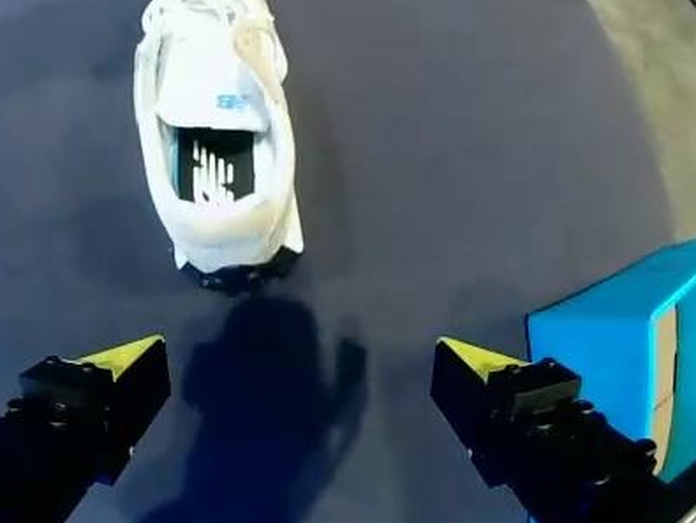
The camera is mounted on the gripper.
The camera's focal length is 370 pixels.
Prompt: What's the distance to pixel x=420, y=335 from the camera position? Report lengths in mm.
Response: 292 mm

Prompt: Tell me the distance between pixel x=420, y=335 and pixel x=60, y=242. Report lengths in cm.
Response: 30.3 cm

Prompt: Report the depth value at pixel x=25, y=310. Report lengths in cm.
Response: 22.3 cm

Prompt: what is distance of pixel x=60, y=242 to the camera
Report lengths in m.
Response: 0.235 m

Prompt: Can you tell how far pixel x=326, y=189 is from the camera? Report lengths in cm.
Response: 28.5 cm

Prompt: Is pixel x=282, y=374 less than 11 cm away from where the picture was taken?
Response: no

